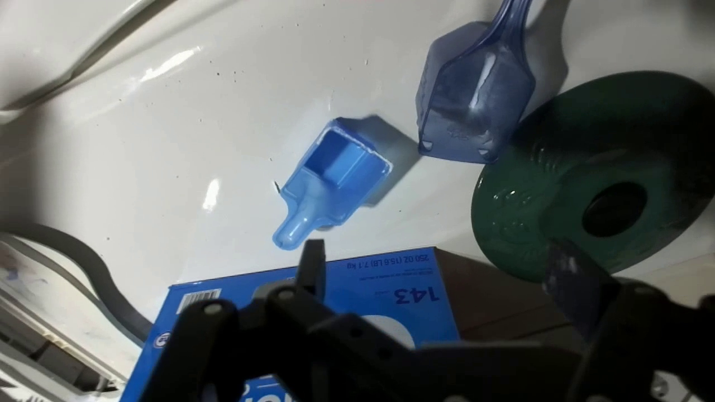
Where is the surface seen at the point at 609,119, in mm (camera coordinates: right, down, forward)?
(213, -72, 351)

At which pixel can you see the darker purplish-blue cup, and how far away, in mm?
[475,98], 267 mm

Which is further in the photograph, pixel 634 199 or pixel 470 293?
pixel 470 293

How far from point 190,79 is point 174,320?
230 millimetres

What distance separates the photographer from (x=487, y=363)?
91 mm

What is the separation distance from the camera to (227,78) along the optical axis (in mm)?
324

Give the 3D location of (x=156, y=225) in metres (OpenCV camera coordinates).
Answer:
(-0.200, 0.021, 0.402)

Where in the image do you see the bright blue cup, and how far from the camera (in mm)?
(341, 167), 369 mm

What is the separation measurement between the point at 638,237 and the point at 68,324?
642 mm

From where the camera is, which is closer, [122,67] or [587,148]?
[122,67]

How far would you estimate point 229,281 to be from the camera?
43.2 cm

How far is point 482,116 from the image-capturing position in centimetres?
27.4

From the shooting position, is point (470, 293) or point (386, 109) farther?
point (470, 293)

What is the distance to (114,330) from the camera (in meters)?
0.472

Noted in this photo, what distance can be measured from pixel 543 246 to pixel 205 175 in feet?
1.138

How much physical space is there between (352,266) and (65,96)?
29.3 centimetres

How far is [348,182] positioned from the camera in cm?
37.1

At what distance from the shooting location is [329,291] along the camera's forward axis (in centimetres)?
40.7

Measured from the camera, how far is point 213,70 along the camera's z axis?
32.0cm
